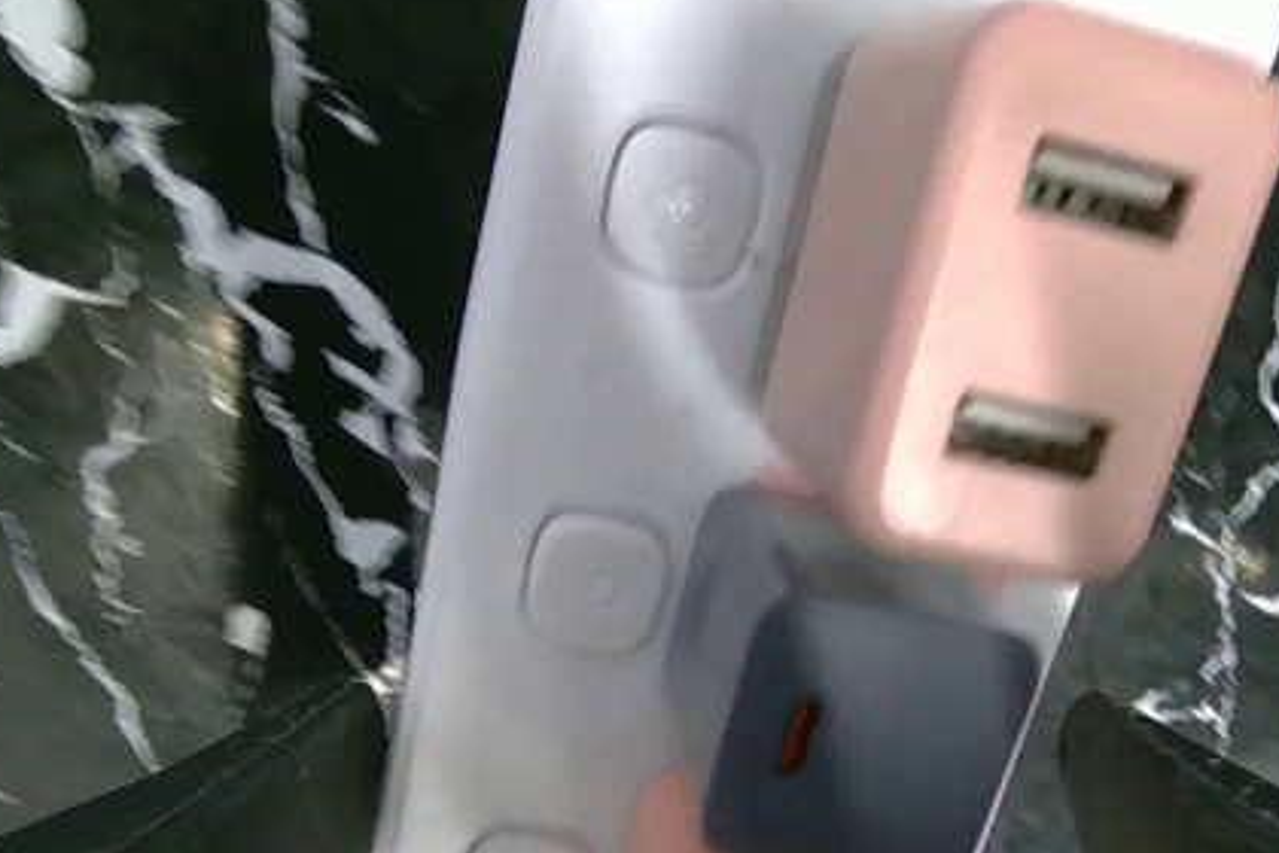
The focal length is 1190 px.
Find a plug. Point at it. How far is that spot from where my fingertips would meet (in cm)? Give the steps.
Where the fingertips would meet: at (723, 729), depth ≈ 14.9 cm
Plug: at (1049, 175), depth ≈ 8.3 cm
Ahead = object depth − fingertip depth = 8.3 − 14.9 = -6.6 cm
Right of the fingertips ≈ 2.4 cm
Down from the fingertips ≈ -4.7 cm
Total distance = √(ahead² + right² + down²) = √((-6.6)² + 2.4² + (-4.7)²) = 8.5 cm
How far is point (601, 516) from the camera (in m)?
0.13
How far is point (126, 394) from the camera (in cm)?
14.8
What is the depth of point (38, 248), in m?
0.14
